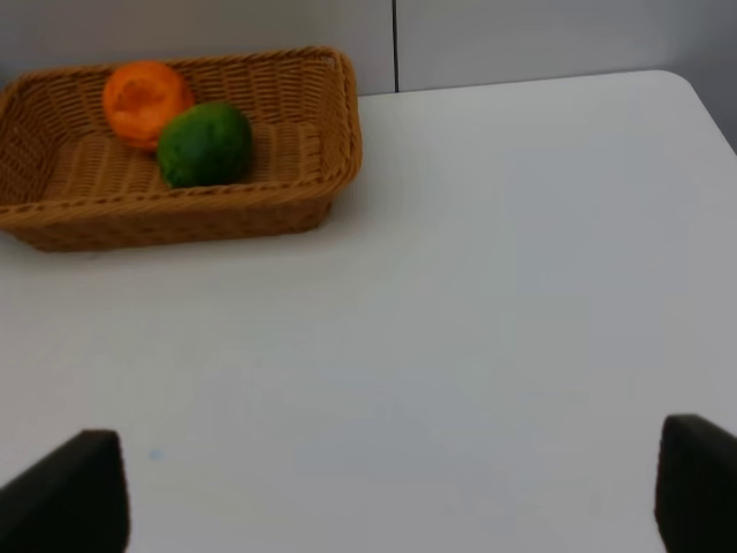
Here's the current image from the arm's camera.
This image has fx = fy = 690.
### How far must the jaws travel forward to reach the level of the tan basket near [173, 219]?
It's 385 millimeters.

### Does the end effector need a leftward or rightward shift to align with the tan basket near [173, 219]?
Going by the photo, left.

